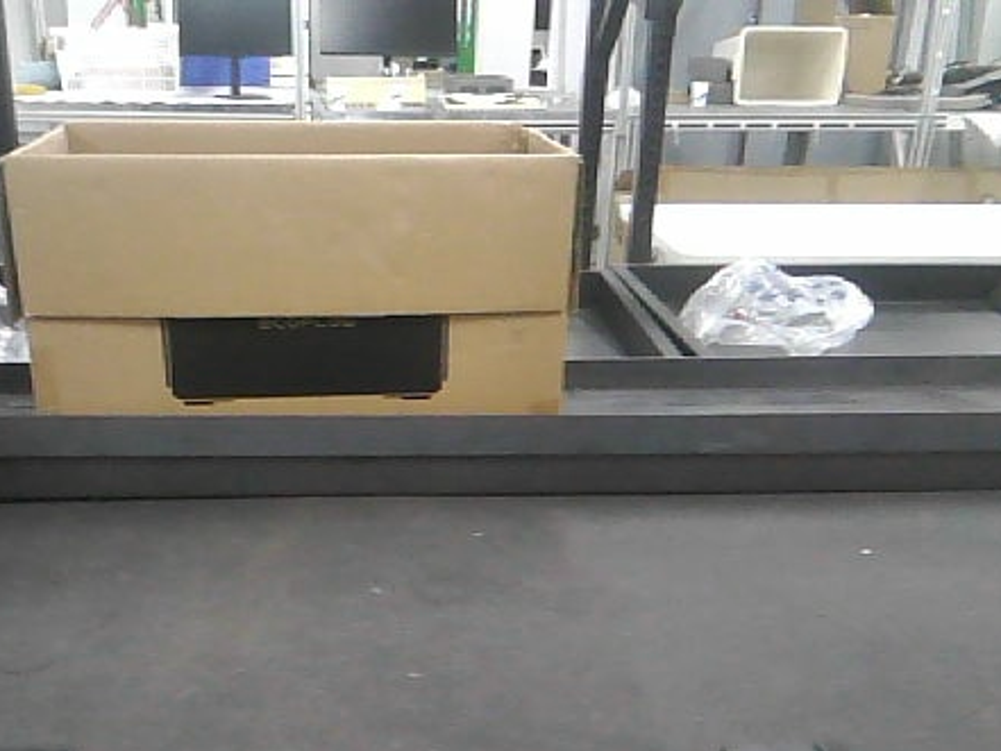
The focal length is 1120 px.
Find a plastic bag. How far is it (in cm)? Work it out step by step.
Pixel: (747, 305)
Endpoints: (693, 295), (870, 320)
Span in the image = √((870 − 693)² + (320 − 295)²) = 179 px
True span ≈ 25.4 cm
Depth = focal length × true span / span in the image = 1120 × 25.4 / 179 = 158.9 cm
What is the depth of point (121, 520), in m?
0.925
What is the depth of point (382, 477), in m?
0.958
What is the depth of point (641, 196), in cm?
184.0
